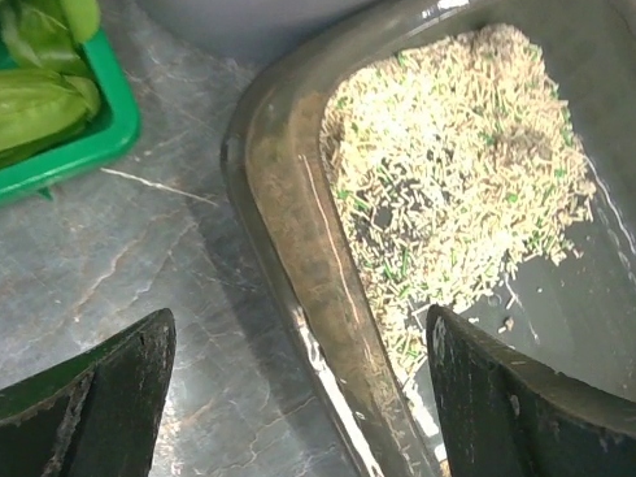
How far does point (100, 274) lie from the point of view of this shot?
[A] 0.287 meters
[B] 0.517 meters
A
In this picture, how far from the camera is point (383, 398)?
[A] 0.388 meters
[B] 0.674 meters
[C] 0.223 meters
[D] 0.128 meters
C
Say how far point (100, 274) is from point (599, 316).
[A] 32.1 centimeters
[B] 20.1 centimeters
A
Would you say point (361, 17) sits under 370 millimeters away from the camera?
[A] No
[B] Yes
B
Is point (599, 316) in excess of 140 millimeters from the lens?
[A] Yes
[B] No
A
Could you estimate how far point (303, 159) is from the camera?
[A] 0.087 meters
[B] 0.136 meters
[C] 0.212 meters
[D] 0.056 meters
C
